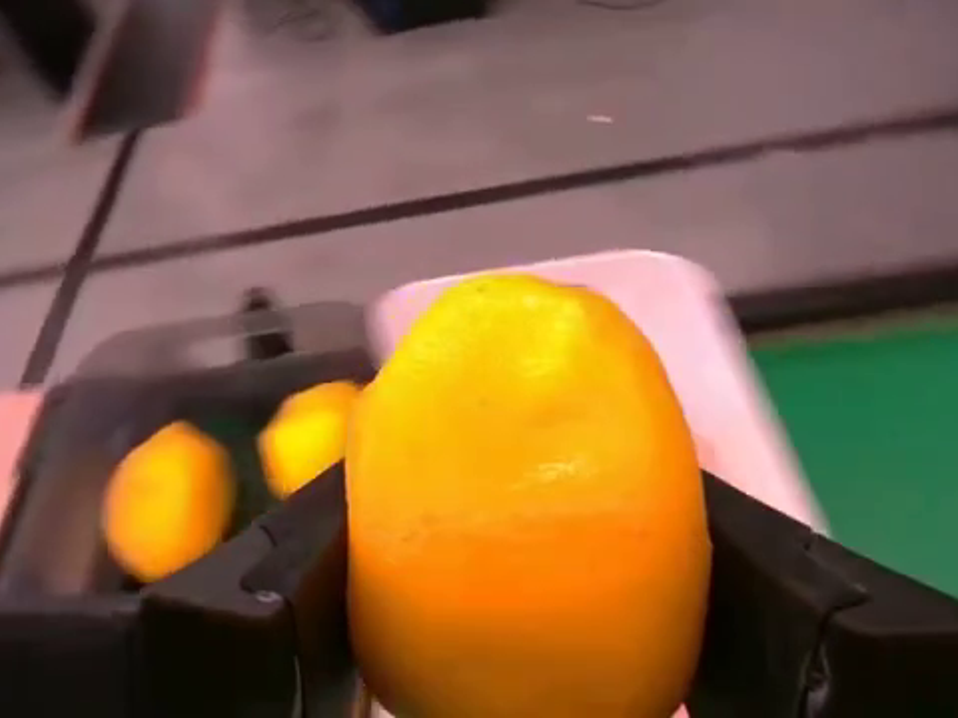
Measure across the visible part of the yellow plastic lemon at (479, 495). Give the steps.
Actual size ≈ 4.3 cm
Endpoints: (348, 495), (703, 495)
Size in the image = 703 - 348 = 355 px
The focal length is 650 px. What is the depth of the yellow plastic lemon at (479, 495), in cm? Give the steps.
Distance = focal length × actual size / size in the image = 650 × 4.3 / 355 = 7.9 cm
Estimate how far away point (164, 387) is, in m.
0.332
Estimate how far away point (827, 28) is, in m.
2.016
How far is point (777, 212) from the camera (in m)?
1.546
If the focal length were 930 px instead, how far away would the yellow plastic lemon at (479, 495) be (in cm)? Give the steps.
Distance = focal length × actual size / size in the image = 930 × 4.3 / 355 = 11.3 cm
